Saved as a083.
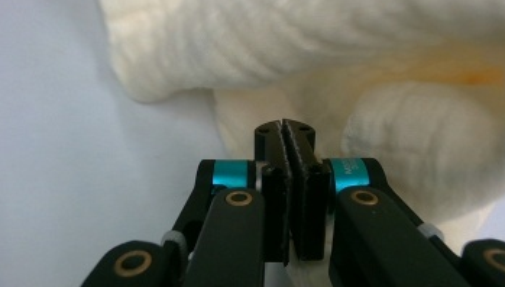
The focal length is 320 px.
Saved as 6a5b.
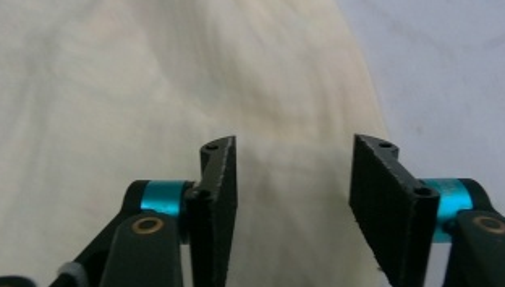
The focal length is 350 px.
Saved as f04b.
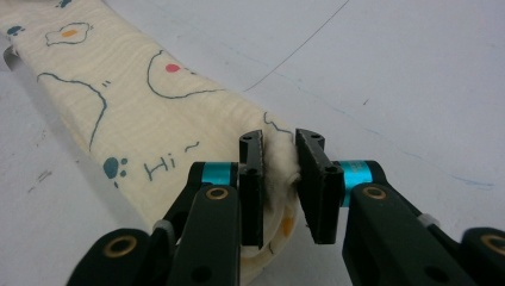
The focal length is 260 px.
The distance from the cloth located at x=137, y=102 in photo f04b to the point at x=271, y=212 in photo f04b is 3.4 inches.
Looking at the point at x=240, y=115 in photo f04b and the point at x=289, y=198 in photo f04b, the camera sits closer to the point at x=289, y=198 in photo f04b.
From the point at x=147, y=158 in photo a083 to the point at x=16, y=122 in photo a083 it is 2.2 inches.
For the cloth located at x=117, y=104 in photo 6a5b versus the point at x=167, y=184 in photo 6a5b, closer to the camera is the point at x=167, y=184 in photo 6a5b.
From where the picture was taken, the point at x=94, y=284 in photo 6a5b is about 2.6 inches away.
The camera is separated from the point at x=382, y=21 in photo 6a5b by 5.8 inches.
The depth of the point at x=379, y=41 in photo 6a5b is 5.6 inches.
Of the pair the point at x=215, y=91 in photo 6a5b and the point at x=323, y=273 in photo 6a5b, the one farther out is the point at x=215, y=91 in photo 6a5b.
